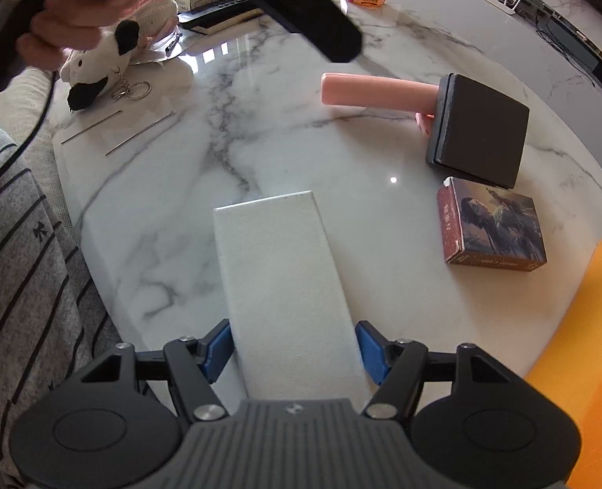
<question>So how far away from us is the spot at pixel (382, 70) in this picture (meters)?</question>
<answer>It's 0.261 meters away.</answer>
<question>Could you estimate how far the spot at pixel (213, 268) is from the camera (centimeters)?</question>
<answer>It's 17.3 centimeters away.</answer>
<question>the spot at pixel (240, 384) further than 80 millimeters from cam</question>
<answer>yes</answer>
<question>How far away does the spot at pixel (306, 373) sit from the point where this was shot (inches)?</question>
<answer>4.3 inches from the camera.</answer>
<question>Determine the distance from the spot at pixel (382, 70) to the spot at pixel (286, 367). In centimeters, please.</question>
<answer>29.1 centimeters</answer>
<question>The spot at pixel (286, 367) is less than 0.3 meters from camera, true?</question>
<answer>yes</answer>
